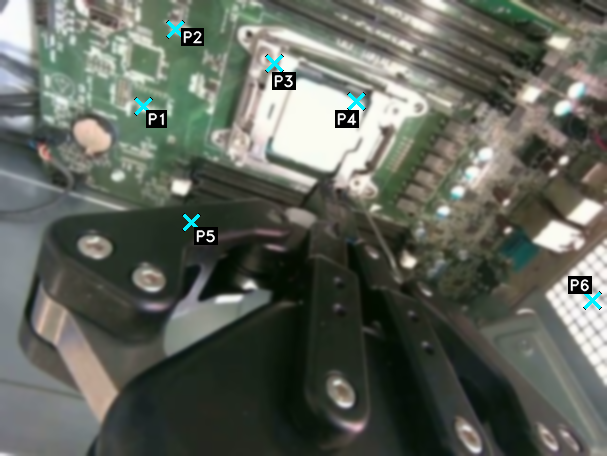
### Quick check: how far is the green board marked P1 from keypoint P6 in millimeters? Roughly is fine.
261mm

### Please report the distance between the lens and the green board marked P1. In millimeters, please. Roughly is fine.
201mm

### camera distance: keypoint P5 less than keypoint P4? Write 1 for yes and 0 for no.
1

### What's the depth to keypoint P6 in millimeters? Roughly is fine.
197mm

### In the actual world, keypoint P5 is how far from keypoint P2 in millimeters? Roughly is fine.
133mm

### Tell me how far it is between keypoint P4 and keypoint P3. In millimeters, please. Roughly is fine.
44mm

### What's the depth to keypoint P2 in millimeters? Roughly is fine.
179mm

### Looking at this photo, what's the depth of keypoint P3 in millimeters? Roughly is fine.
180mm

